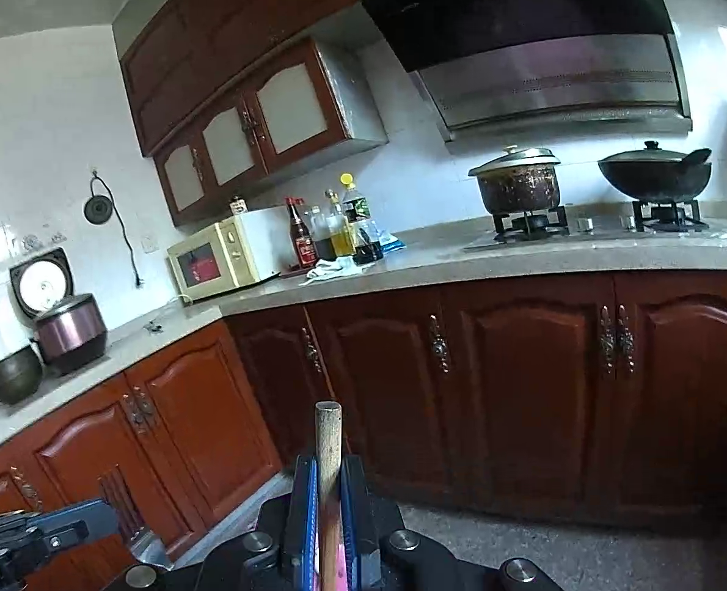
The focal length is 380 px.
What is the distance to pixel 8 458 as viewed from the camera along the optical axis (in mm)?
591

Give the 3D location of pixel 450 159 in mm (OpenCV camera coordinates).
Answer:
(317, -499, 1279)

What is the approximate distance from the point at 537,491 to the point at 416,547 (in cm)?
101.1

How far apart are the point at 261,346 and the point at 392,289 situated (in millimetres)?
557

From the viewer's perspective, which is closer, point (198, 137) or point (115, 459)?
point (115, 459)

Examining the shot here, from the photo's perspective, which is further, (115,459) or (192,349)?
(192,349)

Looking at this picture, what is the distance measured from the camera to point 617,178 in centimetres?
77.1

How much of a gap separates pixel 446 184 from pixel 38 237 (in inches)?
64.77

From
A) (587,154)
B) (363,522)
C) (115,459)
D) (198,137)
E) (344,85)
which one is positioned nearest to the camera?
(363,522)

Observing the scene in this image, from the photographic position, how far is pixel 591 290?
66.9 centimetres

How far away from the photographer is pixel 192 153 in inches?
59.36

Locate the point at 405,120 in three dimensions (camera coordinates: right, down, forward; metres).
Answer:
(0.169, -0.667, 1.312)

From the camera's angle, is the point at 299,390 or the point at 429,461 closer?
the point at 429,461

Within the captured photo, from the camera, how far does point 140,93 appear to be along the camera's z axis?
4.843 feet

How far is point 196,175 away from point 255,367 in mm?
932

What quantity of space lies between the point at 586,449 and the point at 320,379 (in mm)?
795

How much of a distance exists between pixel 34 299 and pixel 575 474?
183.6 centimetres

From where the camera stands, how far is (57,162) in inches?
48.27

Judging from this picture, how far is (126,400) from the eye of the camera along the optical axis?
3.071ft

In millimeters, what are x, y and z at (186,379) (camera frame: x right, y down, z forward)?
(-583, 261, 1121)

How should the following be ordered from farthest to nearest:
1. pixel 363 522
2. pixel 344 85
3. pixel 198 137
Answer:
pixel 198 137 > pixel 344 85 > pixel 363 522

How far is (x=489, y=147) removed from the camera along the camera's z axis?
1195mm

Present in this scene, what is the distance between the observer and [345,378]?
1083mm
